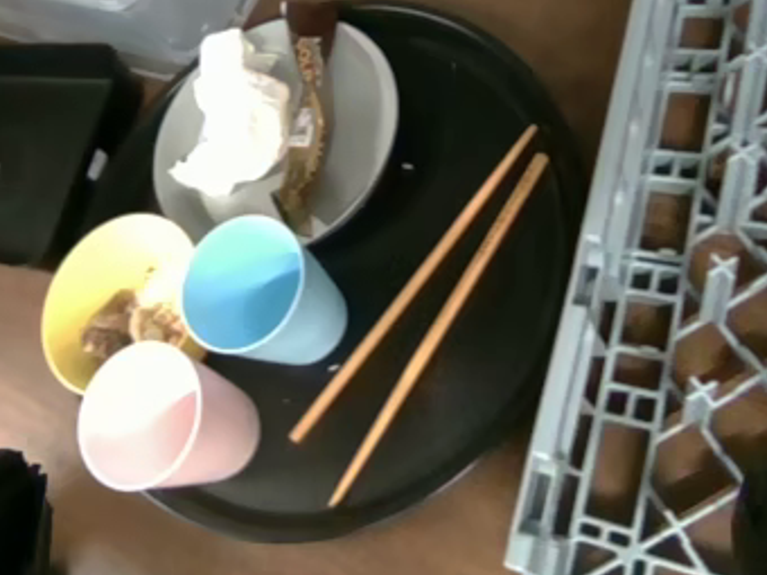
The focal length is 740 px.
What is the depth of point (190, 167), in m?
0.54
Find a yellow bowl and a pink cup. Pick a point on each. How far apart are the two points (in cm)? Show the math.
Yellow bowl: at (134, 251), depth: about 50.1 cm
Pink cup: at (150, 427), depth: about 40.9 cm
Gap across the image: about 10.3 cm
Depth gap = 50.1 - 40.9 = 9.2 cm
Distance = sqrt(gap across the image^2 + depth gap^2) = sqrt(10.3^2 + 9.2^2) = 13.8 cm
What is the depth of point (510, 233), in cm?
44.0
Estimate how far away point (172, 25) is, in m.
0.53
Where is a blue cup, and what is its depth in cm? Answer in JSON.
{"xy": [256, 305], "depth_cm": 43.7}
